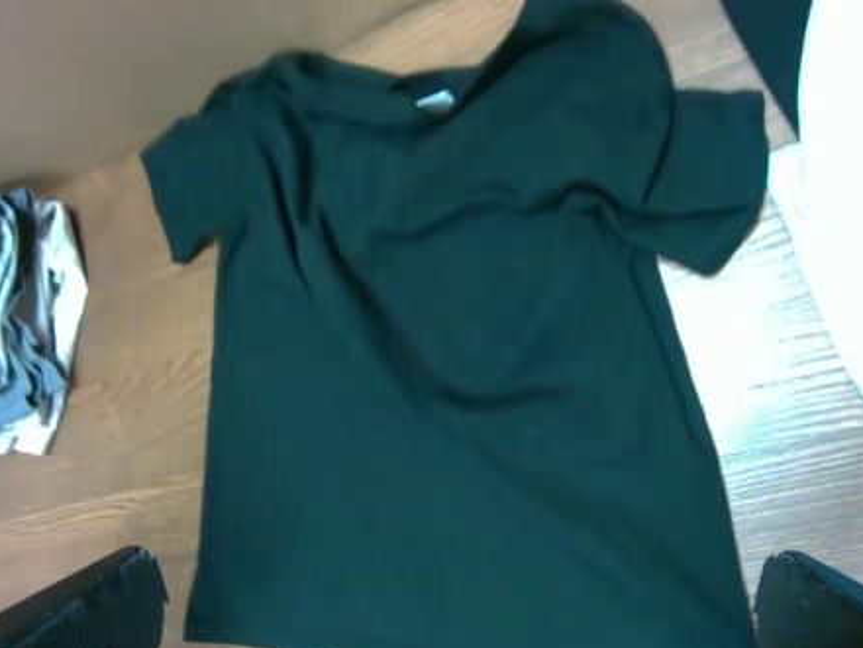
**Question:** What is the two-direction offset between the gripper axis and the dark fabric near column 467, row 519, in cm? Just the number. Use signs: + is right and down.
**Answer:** (0.5, 26.1)

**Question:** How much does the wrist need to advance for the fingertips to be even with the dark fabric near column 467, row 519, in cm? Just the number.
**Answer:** 33.4

